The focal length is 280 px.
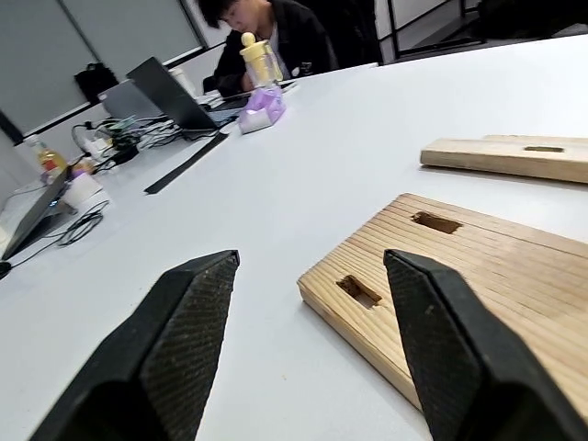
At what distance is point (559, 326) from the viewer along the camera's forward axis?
0.462 ft

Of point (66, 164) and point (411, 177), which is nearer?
point (411, 177)

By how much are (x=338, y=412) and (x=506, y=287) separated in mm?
125

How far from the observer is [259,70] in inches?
31.02

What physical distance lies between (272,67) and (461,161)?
2.335ft

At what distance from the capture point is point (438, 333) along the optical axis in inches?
2.44

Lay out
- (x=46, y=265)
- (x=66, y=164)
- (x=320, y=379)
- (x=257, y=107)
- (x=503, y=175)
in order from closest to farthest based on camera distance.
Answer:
(x=320, y=379), (x=503, y=175), (x=46, y=265), (x=257, y=107), (x=66, y=164)

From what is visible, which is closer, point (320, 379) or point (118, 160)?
point (320, 379)

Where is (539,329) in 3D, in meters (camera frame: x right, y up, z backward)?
(0.122, -0.047, -0.143)

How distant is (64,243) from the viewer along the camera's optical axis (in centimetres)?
57.4

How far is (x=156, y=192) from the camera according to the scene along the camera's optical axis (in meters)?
0.614

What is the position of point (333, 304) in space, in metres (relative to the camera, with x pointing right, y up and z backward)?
(0.021, -0.047, -0.197)

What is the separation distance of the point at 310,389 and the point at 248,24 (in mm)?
1211

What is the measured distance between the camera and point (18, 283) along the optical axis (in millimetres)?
504

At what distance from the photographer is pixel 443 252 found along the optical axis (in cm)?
19.9

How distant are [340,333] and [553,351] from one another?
11.5 centimetres

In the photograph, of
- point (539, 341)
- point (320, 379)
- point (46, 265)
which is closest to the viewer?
point (539, 341)

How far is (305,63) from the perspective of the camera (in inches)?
42.26

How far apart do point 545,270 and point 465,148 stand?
172 millimetres

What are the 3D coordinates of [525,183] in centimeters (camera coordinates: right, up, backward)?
(20.4, 5.1, -25.6)

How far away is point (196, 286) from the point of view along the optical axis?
0.071 meters

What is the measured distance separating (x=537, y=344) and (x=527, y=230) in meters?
0.088

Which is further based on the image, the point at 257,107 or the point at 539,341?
the point at 257,107
